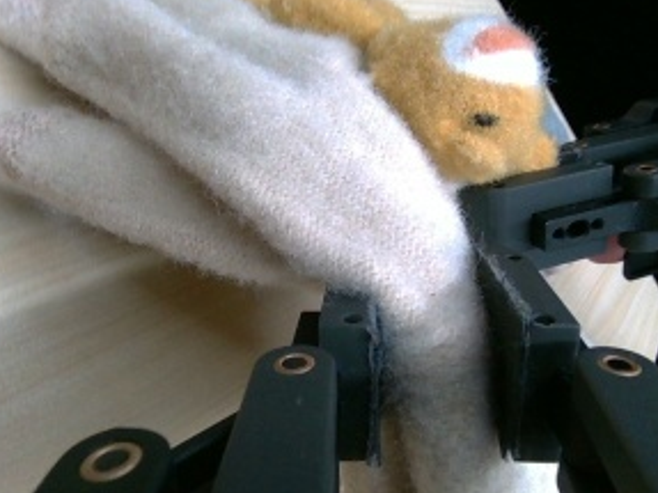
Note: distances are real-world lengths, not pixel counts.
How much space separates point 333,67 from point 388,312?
0.046m

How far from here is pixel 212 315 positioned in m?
0.150

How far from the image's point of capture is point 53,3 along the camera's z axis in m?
0.103

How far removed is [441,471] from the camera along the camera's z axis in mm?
82

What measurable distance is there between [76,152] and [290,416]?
70 millimetres

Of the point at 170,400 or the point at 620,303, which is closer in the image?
the point at 170,400

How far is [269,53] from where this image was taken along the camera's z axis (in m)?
0.094

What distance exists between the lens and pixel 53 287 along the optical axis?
129 millimetres

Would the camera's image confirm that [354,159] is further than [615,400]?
Yes

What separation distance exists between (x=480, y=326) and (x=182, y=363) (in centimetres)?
8.8

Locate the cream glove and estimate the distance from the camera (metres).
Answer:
[276, 175], 0.084 metres

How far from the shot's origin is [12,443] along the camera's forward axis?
0.368ft

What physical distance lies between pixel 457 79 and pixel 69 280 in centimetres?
10.5

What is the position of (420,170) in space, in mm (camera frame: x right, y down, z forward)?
(17, -14, 89)

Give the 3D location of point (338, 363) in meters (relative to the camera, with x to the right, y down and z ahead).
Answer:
(0.002, 0.018, 0.076)

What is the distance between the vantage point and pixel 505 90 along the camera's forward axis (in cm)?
9.1

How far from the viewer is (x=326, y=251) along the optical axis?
0.274 ft

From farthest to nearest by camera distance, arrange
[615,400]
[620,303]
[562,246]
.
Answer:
[620,303], [562,246], [615,400]
